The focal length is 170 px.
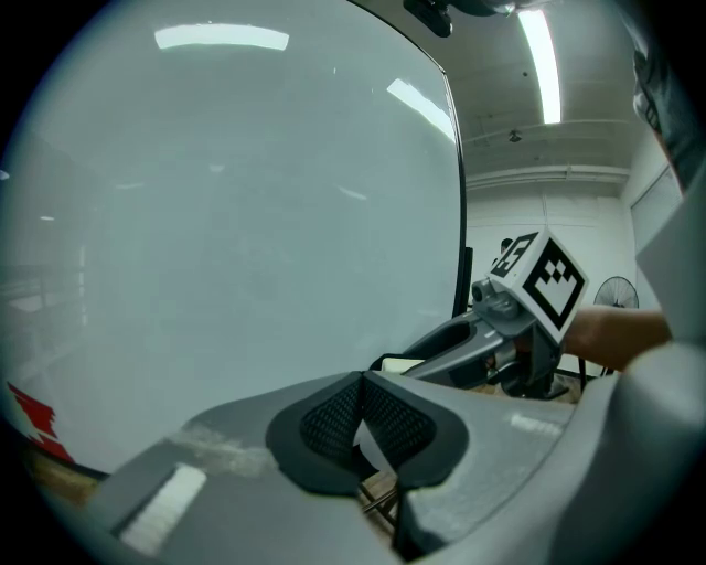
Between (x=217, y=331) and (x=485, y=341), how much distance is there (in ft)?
0.674

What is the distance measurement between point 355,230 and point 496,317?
0.155 m

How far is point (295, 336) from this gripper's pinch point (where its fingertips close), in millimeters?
62

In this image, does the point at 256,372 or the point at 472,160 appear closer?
the point at 256,372

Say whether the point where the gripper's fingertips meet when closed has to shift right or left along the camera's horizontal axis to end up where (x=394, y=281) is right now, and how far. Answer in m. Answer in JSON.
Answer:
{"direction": "right", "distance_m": 0.036}

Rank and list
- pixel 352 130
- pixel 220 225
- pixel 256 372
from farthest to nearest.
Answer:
1. pixel 352 130
2. pixel 256 372
3. pixel 220 225

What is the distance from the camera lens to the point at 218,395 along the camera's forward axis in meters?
0.094

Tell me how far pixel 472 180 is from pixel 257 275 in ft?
14.051

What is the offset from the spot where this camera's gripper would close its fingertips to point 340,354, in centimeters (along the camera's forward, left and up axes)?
(4.5, 2.3, -1.5)

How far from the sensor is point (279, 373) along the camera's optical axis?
12.3 centimetres

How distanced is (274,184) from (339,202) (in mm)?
57

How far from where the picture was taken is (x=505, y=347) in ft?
0.344

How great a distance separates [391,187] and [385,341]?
7.05 inches

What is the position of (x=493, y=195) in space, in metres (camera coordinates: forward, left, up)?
(2.603, -2.836, 1.835)

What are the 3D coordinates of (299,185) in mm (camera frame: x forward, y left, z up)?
(119, 45, 80)

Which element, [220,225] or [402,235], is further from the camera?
[402,235]

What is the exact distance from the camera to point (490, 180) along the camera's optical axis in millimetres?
2484

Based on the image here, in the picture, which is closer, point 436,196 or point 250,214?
point 250,214

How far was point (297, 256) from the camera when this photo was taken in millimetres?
125

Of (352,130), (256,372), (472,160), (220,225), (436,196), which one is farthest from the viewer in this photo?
(472,160)

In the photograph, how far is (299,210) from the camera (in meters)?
0.122

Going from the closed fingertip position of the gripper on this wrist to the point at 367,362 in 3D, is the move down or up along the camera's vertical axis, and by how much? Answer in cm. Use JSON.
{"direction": "down", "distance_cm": 3.3}

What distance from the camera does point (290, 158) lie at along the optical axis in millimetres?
111

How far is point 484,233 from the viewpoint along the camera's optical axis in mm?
2728

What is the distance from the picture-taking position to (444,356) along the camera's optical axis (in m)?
0.124

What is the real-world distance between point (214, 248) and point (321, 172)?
0.105m

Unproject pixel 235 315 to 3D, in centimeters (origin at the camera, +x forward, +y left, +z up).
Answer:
(10.2, 8.6, -2.2)
